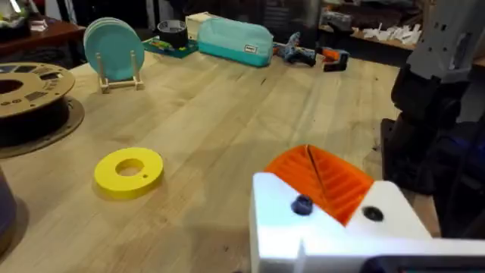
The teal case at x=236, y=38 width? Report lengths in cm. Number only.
10.8
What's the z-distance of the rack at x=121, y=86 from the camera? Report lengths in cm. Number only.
59.9
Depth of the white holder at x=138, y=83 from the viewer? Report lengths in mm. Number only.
596
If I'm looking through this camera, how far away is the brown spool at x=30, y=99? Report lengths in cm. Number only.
40.5
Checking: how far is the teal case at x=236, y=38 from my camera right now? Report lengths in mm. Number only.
766
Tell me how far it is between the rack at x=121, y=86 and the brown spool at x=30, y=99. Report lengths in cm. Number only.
20.9
